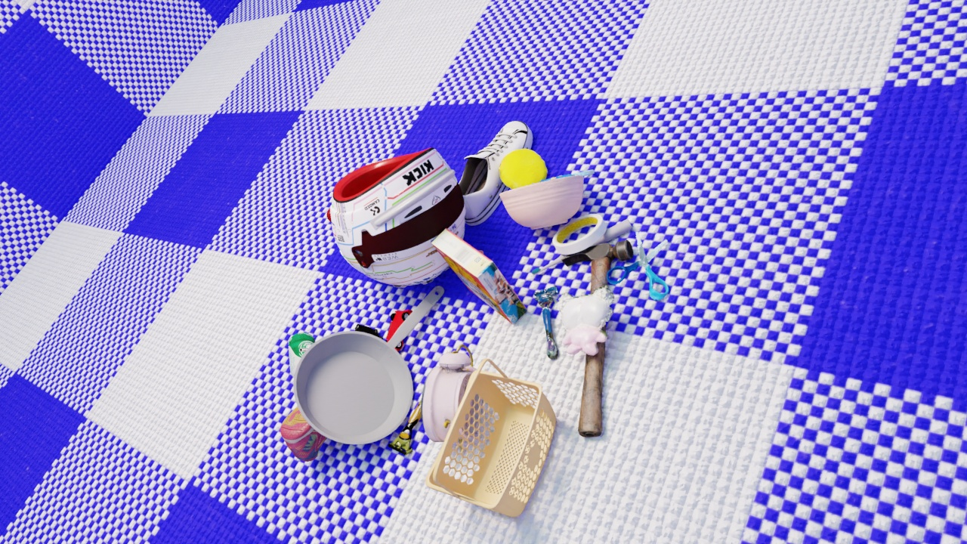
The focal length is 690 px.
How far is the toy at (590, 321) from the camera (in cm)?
104.6
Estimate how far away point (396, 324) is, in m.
1.276
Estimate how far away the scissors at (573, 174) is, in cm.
127.5
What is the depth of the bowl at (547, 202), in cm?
122.4
